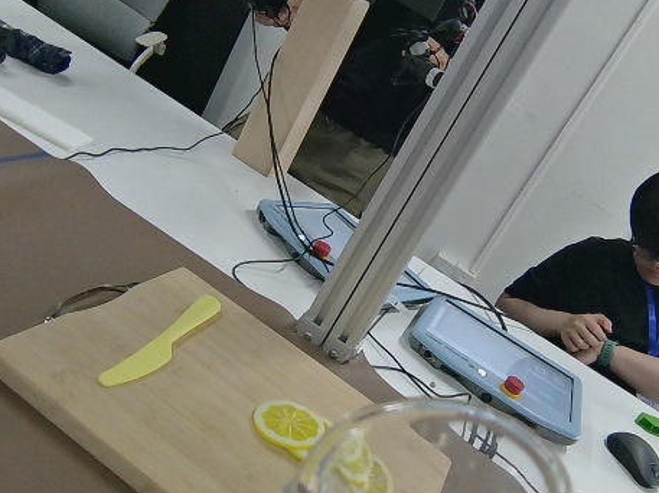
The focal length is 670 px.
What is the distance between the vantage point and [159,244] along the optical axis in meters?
0.740

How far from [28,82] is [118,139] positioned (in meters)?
0.197

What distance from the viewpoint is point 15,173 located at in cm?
72.5

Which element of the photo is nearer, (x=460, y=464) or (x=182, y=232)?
(x=460, y=464)

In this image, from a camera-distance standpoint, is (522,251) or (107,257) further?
(522,251)

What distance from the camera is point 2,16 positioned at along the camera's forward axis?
56.50 inches

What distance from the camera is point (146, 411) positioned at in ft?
1.633

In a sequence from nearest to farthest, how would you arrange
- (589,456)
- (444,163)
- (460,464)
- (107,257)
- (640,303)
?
(460,464), (444,163), (107,257), (589,456), (640,303)

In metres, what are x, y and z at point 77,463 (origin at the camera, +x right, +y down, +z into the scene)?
(-0.167, 0.144, 0.454)

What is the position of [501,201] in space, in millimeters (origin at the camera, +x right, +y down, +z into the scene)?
(649, -172, 2488)

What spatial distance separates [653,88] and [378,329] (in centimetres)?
171.6

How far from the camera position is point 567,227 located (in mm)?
2444

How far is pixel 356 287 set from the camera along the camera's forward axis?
2.186 ft

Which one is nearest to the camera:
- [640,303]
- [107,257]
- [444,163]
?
[444,163]

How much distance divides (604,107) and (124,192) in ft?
6.041

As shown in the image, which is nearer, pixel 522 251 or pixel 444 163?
pixel 444 163

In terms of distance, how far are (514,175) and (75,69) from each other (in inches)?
63.26

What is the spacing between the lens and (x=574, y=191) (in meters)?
2.400

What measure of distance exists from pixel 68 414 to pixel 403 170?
1.139 feet

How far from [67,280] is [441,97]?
14.83 inches

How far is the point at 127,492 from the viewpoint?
0.452 metres

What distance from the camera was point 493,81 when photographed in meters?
0.580

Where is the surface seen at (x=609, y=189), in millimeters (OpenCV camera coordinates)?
(1013, -207, 2361)
